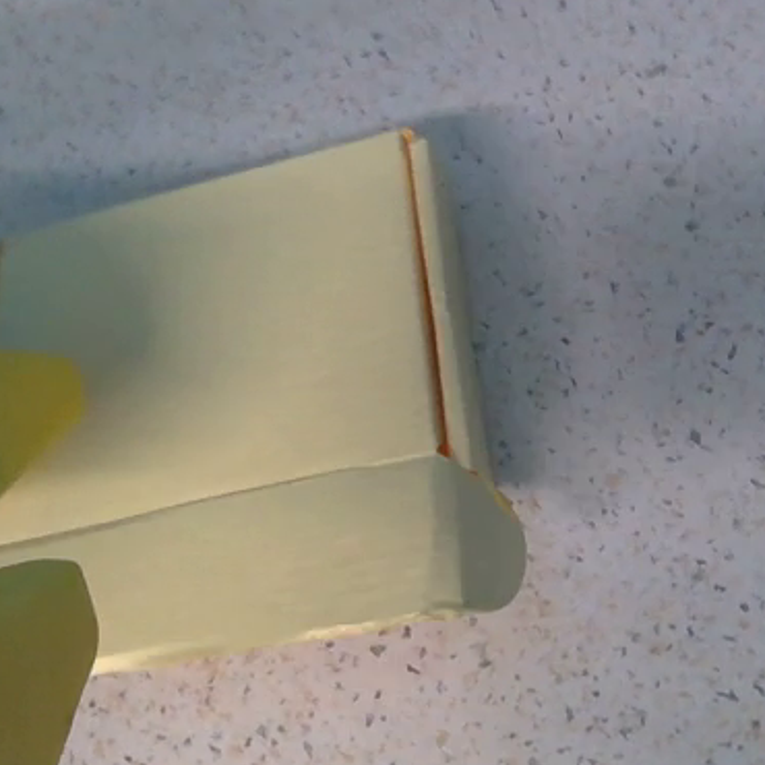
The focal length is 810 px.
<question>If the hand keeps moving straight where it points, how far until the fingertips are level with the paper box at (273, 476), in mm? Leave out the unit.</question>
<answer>98</answer>
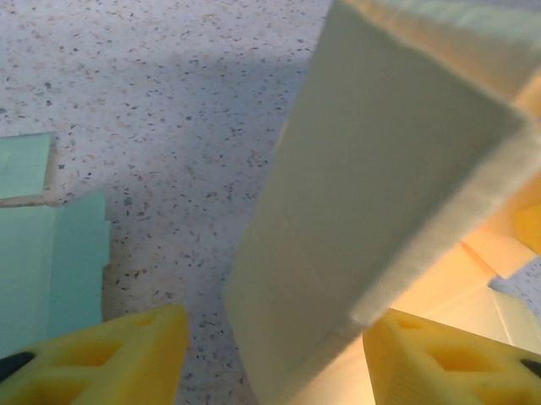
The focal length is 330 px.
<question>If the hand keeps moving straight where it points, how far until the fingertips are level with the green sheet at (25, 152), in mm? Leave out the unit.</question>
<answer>85</answer>
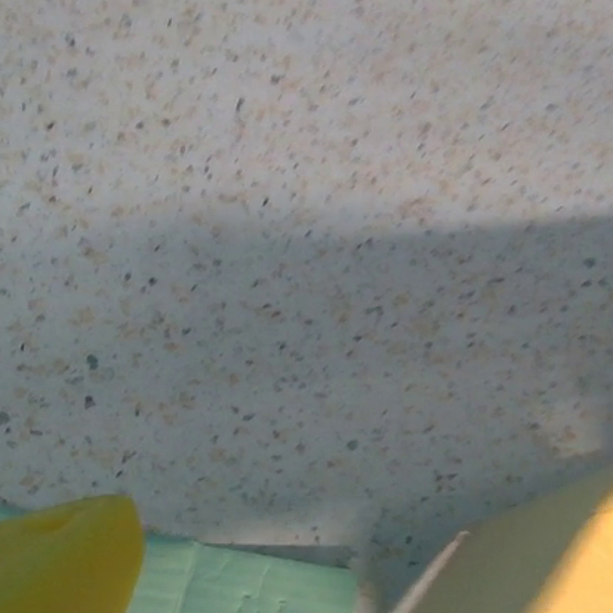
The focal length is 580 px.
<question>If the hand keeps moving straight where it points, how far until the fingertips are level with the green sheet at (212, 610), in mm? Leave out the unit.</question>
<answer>31</answer>
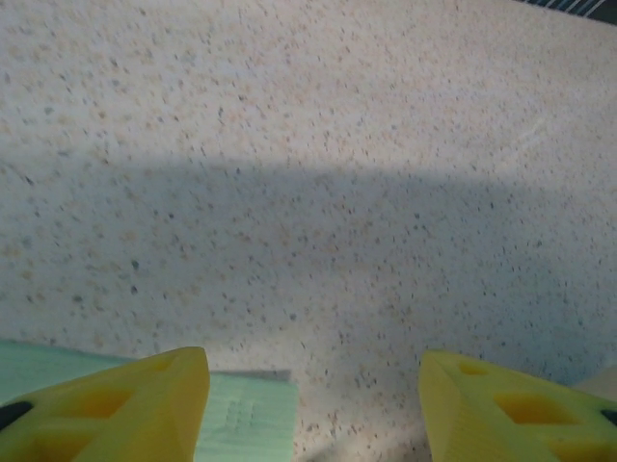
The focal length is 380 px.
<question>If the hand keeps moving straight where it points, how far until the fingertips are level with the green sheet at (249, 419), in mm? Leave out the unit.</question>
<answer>42</answer>
